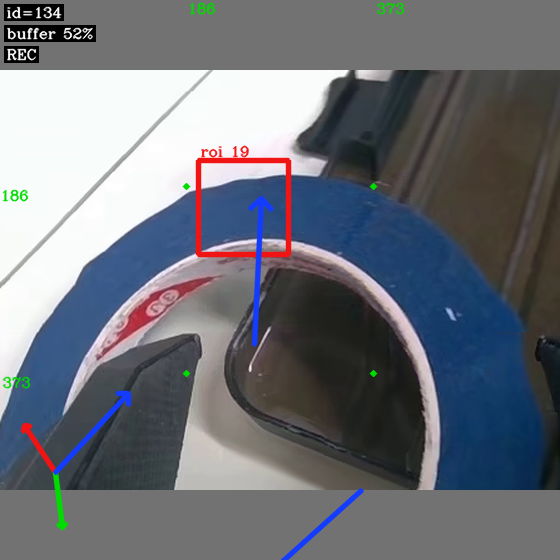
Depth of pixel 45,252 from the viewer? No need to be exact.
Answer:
16 centimeters
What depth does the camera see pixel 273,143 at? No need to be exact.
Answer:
17 centimeters
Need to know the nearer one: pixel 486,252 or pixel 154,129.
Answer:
pixel 486,252
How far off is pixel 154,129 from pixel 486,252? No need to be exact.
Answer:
13 centimeters
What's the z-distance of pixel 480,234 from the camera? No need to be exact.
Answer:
13 centimeters
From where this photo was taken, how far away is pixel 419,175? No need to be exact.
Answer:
14 centimeters
